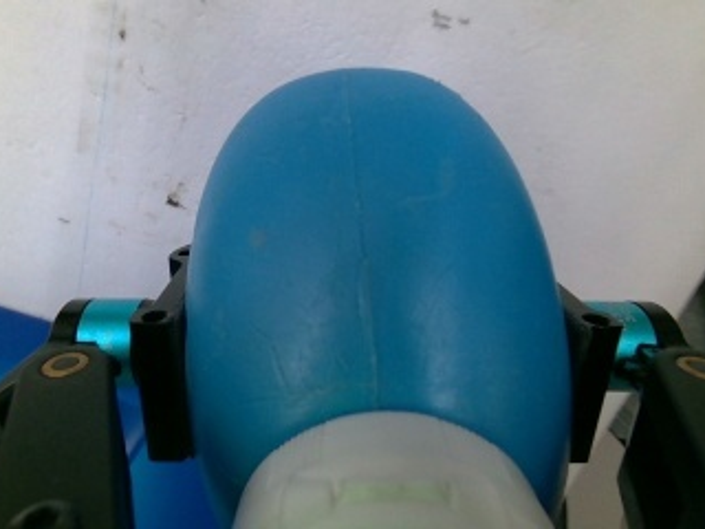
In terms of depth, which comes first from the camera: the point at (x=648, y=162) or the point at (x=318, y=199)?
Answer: The point at (x=318, y=199)
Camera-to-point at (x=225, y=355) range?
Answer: 0.069 metres
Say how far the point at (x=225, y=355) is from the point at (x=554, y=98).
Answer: 0.203 metres
